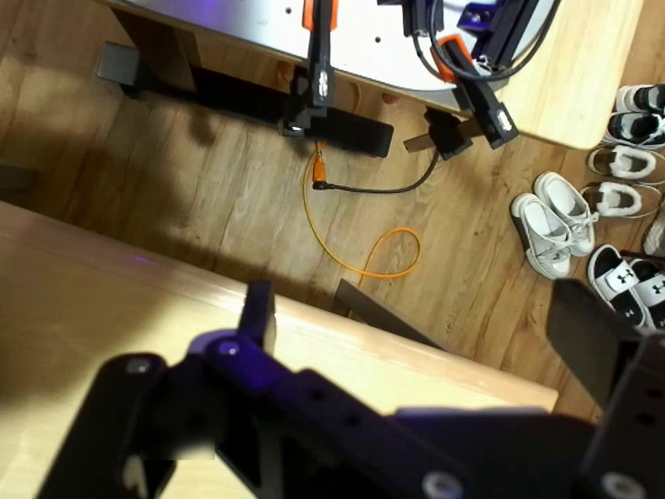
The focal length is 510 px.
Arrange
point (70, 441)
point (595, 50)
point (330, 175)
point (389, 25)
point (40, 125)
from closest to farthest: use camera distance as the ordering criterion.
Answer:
point (70, 441) < point (389, 25) < point (595, 50) < point (40, 125) < point (330, 175)

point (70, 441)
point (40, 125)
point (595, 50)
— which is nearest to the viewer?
point (70, 441)

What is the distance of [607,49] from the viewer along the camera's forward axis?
51.7 centimetres

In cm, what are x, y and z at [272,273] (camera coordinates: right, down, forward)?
(-15.4, 6.1, 129.4)

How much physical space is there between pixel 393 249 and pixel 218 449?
131.8 centimetres

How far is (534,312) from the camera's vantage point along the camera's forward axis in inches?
60.85

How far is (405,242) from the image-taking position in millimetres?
1427

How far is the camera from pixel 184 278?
487 mm

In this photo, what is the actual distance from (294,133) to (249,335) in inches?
16.33

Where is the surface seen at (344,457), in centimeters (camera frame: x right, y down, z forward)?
(0.2, 3.2, 7.8)

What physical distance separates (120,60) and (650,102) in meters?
1.430

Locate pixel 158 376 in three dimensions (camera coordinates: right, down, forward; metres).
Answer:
(-0.036, 0.026, 0.104)

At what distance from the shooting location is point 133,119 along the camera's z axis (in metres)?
1.181

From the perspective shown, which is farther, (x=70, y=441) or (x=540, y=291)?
(x=540, y=291)

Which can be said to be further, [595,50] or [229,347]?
[595,50]

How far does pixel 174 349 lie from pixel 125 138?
848mm

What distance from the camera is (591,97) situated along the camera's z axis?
520mm

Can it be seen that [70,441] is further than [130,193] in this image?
No

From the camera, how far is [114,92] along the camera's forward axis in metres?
1.164

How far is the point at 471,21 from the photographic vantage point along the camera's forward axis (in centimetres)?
46.2

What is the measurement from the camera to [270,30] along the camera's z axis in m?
0.425

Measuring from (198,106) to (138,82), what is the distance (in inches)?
5.48

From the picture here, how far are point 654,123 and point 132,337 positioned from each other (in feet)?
5.198
